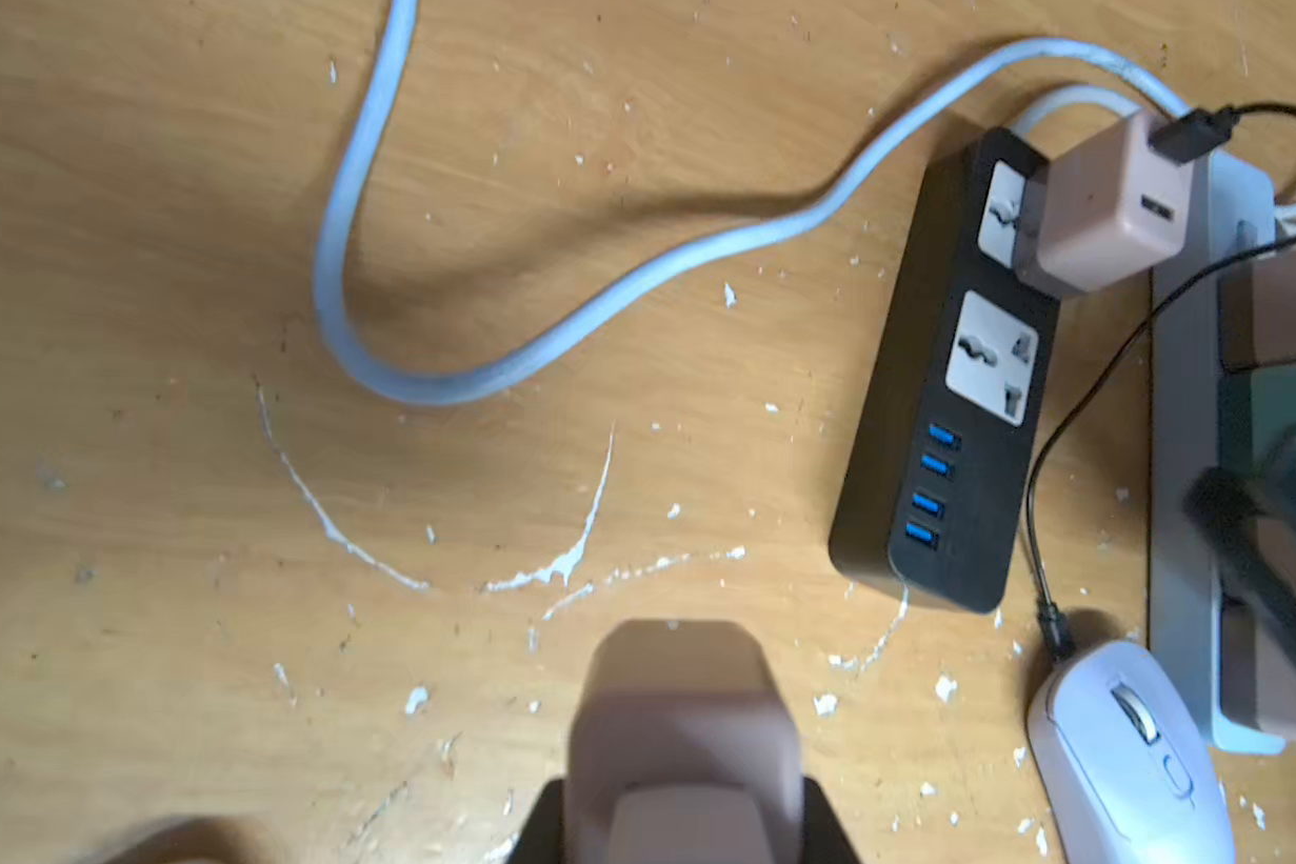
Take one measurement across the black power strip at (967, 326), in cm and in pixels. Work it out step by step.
Actual size ≈ 15.6 cm
Opposite edges: (911, 590), (1009, 133)
Apparent size = √((1009 - 911)² + (590 - 133)²) = 467 px
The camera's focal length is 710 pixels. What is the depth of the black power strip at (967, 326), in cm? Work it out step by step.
Depth = focal length × actual size / apparent size = 710 × 15.6 / 467 = 23.7 cm
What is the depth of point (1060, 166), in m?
0.236
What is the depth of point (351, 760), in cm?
18.5
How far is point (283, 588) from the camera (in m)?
0.184
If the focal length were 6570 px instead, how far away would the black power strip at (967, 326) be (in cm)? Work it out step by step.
Depth = focal length × actual size / apparent size = 6570 × 15.6 / 467 = 219.5 cm
